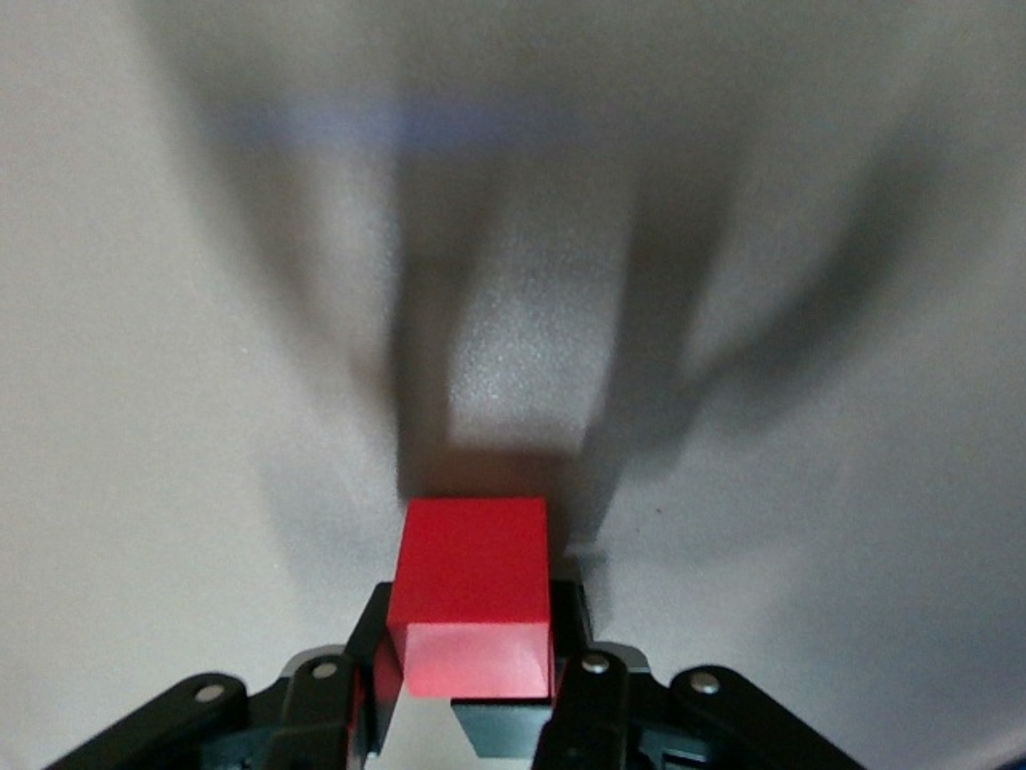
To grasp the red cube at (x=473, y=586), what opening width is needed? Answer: ~1.3 in
